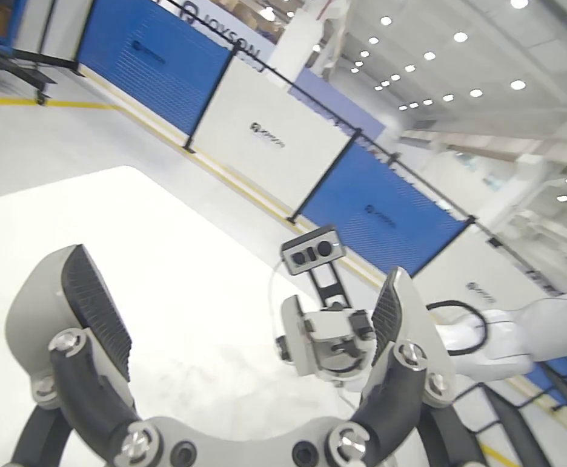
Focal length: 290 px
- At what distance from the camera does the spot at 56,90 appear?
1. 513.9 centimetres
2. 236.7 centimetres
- 2
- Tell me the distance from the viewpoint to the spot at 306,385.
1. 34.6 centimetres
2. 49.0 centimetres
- 2
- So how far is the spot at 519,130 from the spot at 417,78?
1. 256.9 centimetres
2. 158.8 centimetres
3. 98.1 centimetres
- 1
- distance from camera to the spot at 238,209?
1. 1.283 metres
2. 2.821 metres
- 2
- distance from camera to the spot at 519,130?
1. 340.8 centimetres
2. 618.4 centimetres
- 2
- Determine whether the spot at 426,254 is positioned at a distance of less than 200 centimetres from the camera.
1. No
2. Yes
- 1
